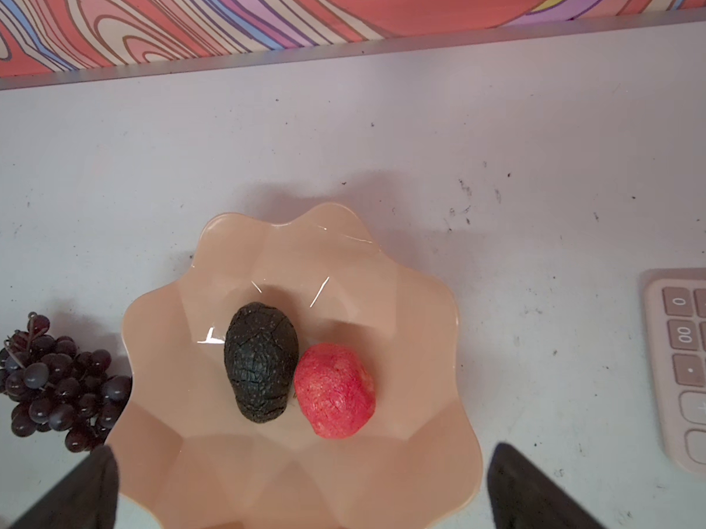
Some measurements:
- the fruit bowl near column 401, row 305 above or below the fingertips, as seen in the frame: above
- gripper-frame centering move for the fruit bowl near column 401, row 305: 7.1 centimetres right, then 8.3 centimetres down
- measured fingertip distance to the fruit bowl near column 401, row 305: 21.3 centimetres
